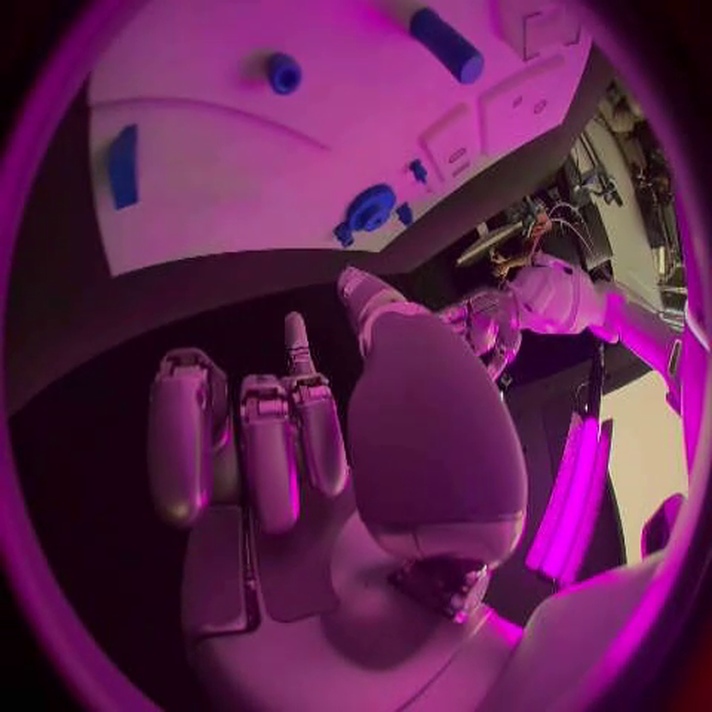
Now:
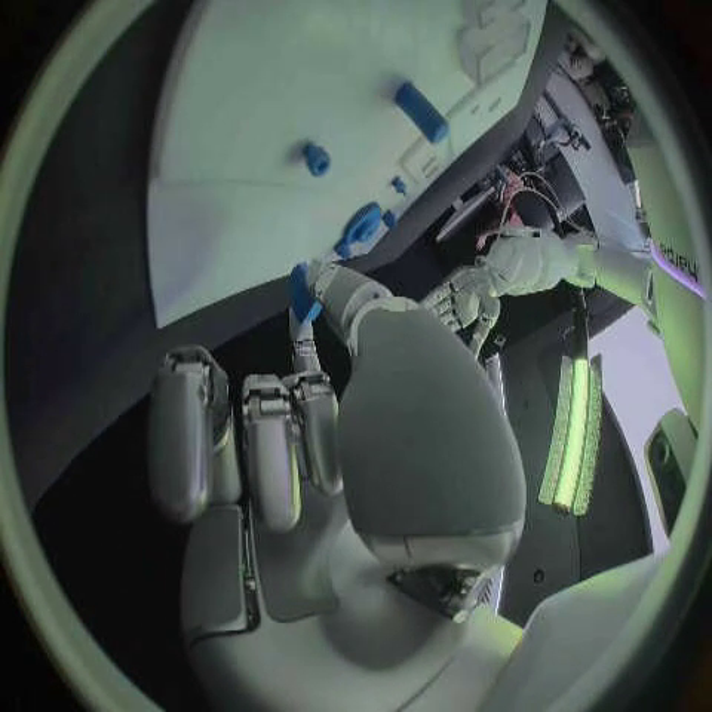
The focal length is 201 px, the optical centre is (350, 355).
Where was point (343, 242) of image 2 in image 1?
[345, 225]
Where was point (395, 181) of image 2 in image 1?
[414, 165]
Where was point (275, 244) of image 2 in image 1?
[251, 202]
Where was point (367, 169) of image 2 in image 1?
[376, 132]
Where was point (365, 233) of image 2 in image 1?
[373, 220]
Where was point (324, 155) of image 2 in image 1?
[292, 63]
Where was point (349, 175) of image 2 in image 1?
[350, 131]
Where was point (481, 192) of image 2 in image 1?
[508, 224]
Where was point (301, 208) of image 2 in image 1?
[285, 161]
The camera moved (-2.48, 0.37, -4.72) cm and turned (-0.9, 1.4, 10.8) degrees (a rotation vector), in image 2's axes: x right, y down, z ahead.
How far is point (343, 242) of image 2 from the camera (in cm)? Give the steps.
Same point in image 1: (345, 225)
Lens distortion: too large to triangulate
Depth by eye ~ 26.4 cm
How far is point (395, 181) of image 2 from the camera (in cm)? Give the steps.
Same point in image 1: (414, 165)
Lens distortion: too large to triangulate
Depth by eye ~ 21.3 cm
